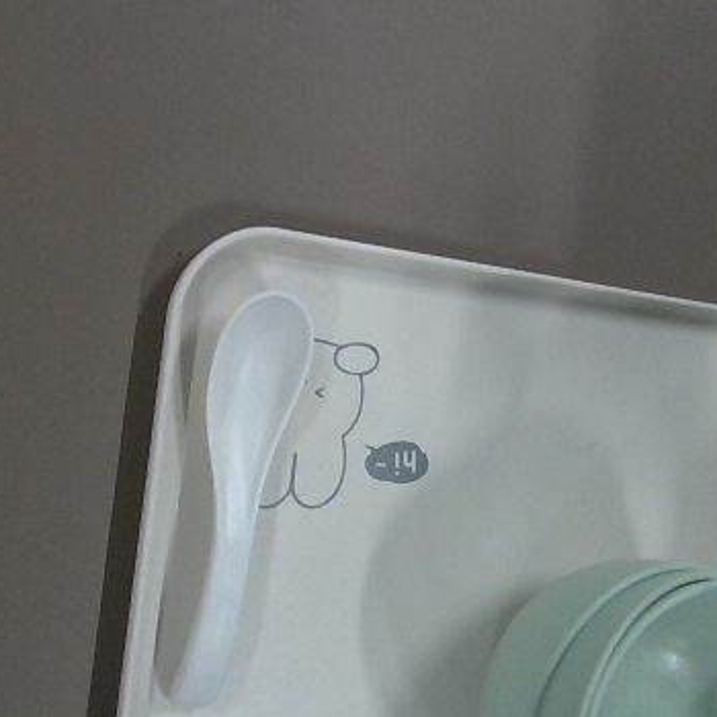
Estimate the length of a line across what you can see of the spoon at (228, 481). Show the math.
Physical span ~ 14.3 cm
Edges: (172, 697), (279, 291)
Span in the image = sqrt((279 - 172)**2 + (697 - 291)**2) = 420 px
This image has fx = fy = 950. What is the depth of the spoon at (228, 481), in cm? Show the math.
Distance = focal length * physical span / span in the image = 950 * 14.3 / 420 = 32.3 cm
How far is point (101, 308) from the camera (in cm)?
31.7
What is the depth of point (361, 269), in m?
0.36
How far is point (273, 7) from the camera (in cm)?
33.7
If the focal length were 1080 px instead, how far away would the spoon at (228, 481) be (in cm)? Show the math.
Distance = focal length * physical span / span in the image = 1080 * 14.3 / 420 = 36.8 cm
